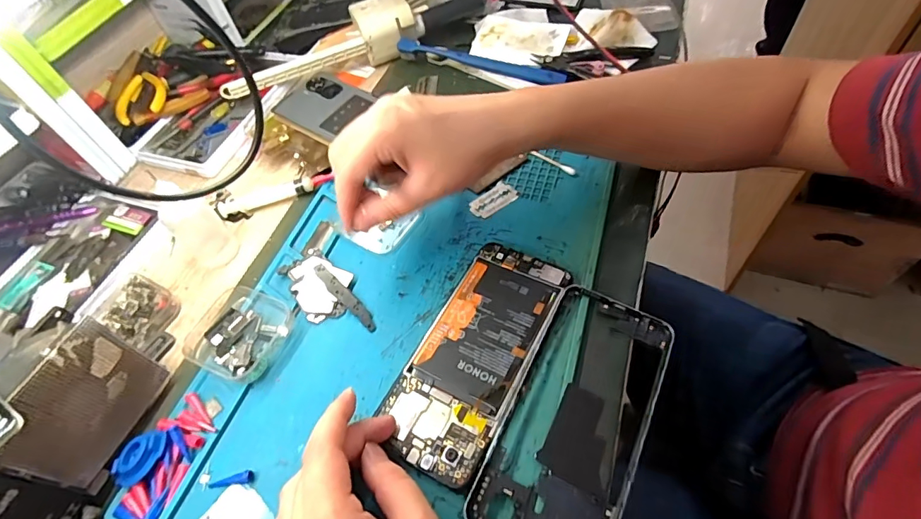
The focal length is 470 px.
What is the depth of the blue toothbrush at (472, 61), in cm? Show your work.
Edge pixels: (397, 45), (566, 81)
True size across the line of sight ~ 18.2 cm
Size in the image = sqrt((566 - 397)**2 + (81 - 45)**2) = 173 px
Depth = focal length * true size / size in the image = 470 * 18.2 / 173 = 49.4 cm
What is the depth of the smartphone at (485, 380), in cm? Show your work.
Edge pixels: (536, 257), (410, 466)
True size across the line of sight ~ 16.3 cm
Size in the image = sqrt((536 - 410)**2 + (466 - 257)**2) = 244 px
Depth = focal length * true size / size in the image = 470 * 16.3 / 244 = 31.4 cm
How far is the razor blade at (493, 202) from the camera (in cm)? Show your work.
Edge pixels: (472, 214), (513, 187)
True size across the line of sight ~ 4.1 cm
Size in the image = sqrt((513 - 472)**2 + (214 - 187)**2) = 49 px
Depth = focal length * true size / size in the image = 470 * 4.1 / 49 = 39.3 cm
